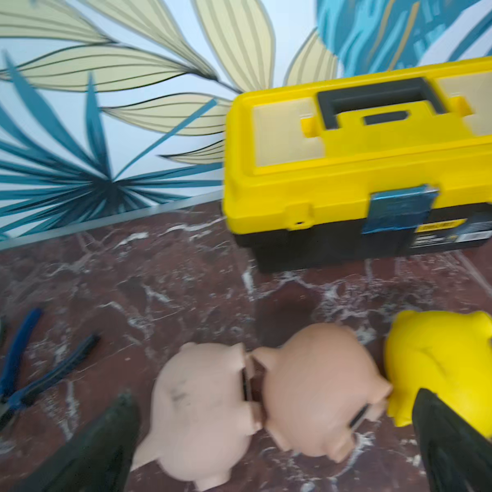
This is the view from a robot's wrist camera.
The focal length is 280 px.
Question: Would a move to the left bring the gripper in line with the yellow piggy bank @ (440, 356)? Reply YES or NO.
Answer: NO

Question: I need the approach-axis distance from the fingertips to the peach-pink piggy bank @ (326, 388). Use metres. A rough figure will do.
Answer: around 0.10m

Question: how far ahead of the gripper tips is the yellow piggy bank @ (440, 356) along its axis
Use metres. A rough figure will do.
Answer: around 0.12m

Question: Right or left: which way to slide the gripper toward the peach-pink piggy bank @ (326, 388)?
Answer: right

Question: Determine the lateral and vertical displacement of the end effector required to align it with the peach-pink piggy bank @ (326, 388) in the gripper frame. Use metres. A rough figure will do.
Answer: right by 0.04m; down by 0.12m

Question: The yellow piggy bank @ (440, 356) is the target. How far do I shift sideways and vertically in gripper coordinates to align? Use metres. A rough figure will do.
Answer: right by 0.15m; down by 0.11m

